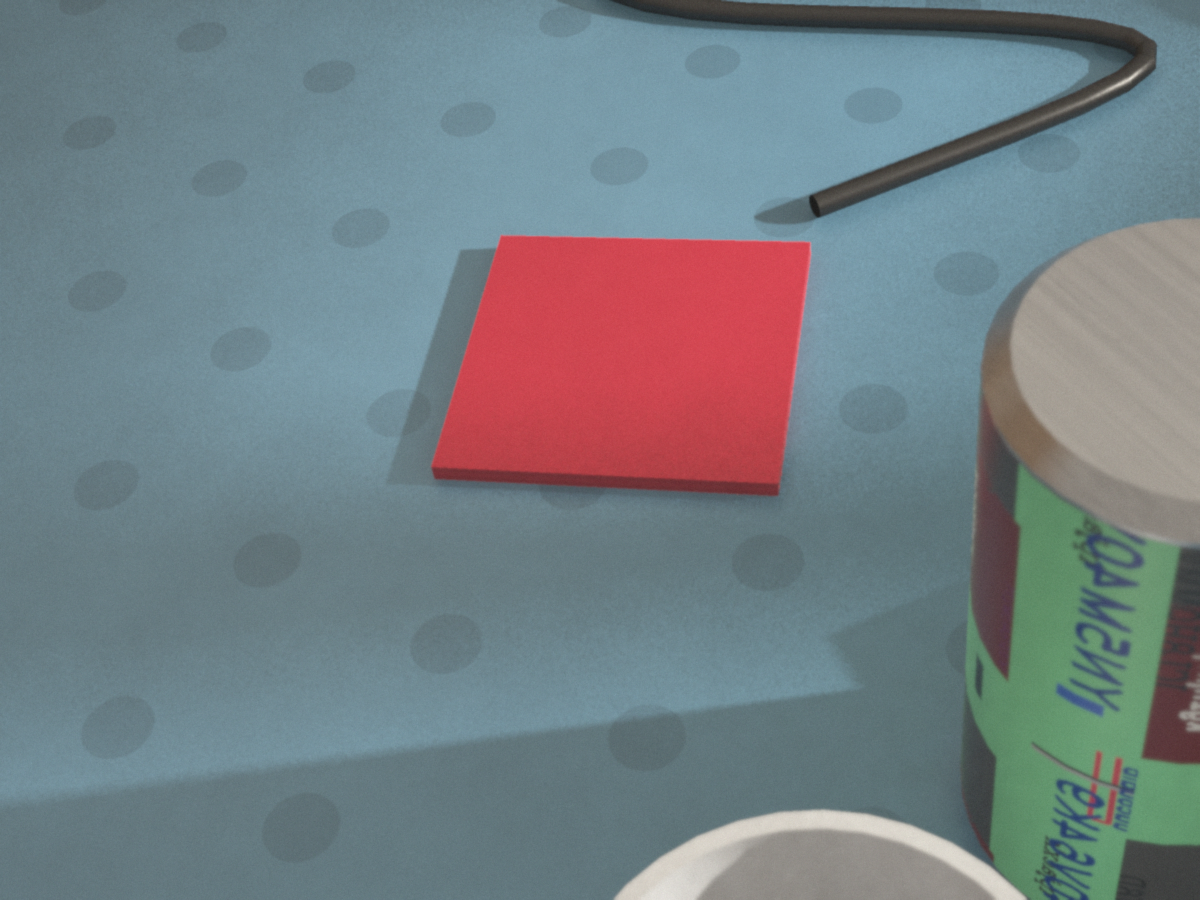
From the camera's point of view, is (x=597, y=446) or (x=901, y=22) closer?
(x=597, y=446)

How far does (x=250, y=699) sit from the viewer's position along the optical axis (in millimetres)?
392

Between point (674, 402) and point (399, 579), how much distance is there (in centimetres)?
7.8

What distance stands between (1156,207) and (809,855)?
25.5 cm

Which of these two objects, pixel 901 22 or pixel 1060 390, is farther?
pixel 901 22

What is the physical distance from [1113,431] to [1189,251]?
40 mm

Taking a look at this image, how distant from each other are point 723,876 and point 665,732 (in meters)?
0.107

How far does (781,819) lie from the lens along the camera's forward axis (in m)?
0.264

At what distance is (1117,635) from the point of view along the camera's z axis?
0.264m

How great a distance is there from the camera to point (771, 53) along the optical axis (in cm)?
52.4

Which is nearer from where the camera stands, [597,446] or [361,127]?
[597,446]

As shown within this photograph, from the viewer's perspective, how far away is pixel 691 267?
46.0 cm

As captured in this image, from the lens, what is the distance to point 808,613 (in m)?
0.389

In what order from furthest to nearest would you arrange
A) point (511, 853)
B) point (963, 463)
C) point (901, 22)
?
1. point (901, 22)
2. point (963, 463)
3. point (511, 853)

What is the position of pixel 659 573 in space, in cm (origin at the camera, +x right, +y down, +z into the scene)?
(1.3, 2.7, 40.1)

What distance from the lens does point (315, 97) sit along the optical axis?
0.536 metres

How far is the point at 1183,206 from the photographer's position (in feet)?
1.509

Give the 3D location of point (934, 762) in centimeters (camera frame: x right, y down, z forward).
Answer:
(6.7, 6.2, 36.1)

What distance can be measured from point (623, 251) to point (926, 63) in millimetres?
113

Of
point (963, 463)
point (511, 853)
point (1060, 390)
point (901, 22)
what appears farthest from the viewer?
point (901, 22)

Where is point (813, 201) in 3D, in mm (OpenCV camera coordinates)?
(56, -65, 475)

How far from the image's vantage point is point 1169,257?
27.5cm

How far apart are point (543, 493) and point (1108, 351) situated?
0.597 feet
